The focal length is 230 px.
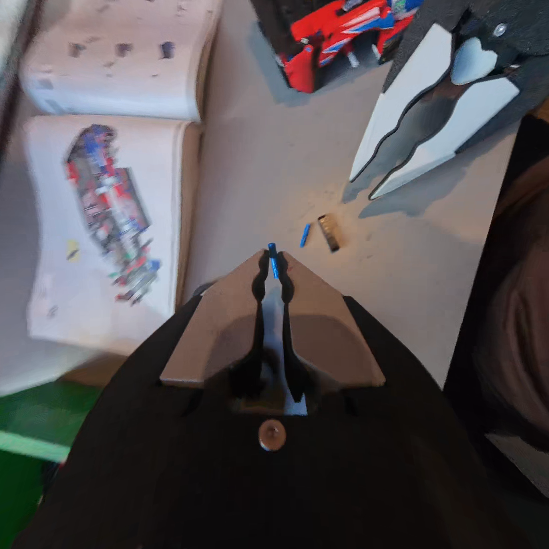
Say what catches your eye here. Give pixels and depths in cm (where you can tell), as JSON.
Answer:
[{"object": "short black beam", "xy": [328, 234], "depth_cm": 23.7}, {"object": "small blue pin", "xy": [273, 261]}]

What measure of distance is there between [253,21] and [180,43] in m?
0.088

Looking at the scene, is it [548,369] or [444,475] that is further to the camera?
[548,369]

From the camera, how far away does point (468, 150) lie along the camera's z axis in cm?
22.8

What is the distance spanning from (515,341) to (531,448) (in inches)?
16.20

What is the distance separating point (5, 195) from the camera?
0.984 feet

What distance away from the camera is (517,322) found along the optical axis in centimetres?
23.8

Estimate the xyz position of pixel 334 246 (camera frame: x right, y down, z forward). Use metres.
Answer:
(0.061, -0.028, 0.237)

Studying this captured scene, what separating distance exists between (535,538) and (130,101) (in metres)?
0.605

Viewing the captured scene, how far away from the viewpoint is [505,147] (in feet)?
0.731

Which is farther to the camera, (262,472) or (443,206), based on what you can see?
(443,206)

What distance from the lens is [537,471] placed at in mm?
443

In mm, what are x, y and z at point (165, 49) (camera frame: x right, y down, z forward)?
(-116, -239, 244)

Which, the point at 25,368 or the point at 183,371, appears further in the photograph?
the point at 25,368

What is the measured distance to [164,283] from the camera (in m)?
0.249

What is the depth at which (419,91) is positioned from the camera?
160 millimetres

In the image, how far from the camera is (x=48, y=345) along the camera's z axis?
11.26 inches

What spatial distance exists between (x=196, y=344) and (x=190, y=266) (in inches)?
8.07
